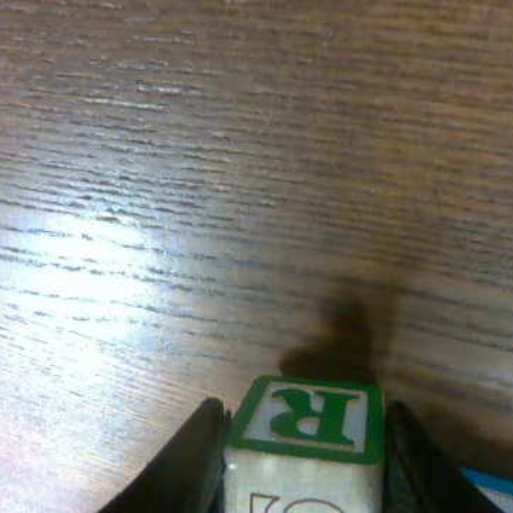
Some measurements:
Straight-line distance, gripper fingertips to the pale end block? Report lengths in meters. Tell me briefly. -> The pale end block is located 0.017 m from the end effector's fingertips.
